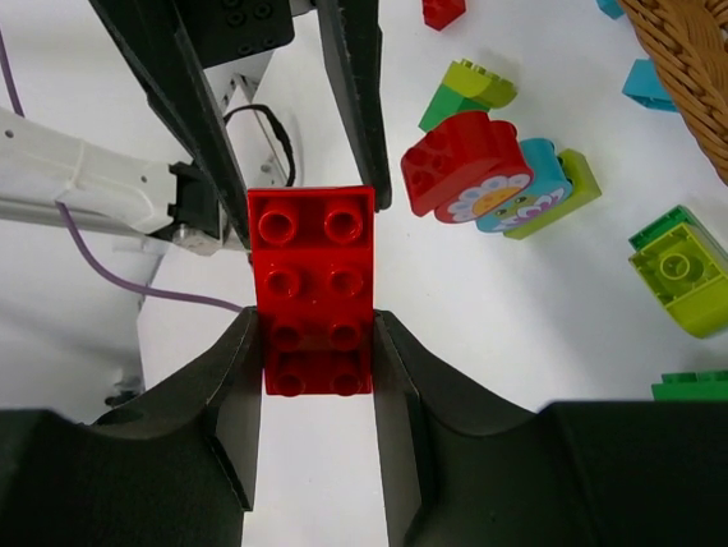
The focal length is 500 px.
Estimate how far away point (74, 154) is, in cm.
44.9
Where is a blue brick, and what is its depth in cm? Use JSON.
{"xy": [644, 87], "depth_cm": 26.7}
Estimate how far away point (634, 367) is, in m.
0.28
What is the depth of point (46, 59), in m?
0.74
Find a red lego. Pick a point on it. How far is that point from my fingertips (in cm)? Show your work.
Where the fingertips would meet: at (319, 319), depth ≈ 14.9 cm
Red lego: at (312, 234), depth ≈ 12.8 cm
Forward = object depth - fingertip depth = 12.8 - 14.9 = -2.1 cm
Right of the fingertips ≈ -0.1 cm
Down from the fingertips ≈ -2.5 cm
Total distance = sqrt(forward^2 + right^2 + down^2) = sqrt((-2.1)^2 + (-0.1)^2 + (-2.5)^2) = 3.3 cm
